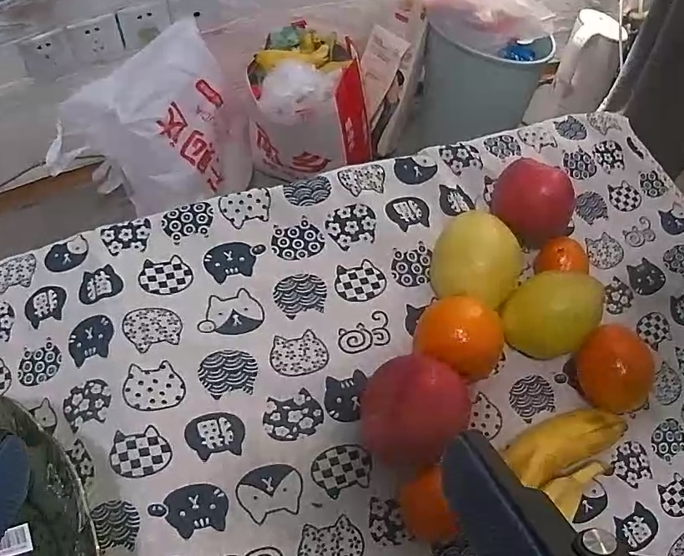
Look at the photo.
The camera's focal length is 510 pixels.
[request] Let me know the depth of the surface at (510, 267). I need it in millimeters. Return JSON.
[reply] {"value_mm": 363}
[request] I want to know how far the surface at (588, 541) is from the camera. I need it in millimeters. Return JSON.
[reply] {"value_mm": 76}
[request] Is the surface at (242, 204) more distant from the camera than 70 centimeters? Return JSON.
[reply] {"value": false}
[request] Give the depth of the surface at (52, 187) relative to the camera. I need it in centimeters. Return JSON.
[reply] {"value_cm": 87.4}
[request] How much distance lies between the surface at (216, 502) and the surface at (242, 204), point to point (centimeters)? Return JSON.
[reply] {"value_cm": 22.9}
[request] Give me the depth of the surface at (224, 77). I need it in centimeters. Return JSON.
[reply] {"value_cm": 78.9}
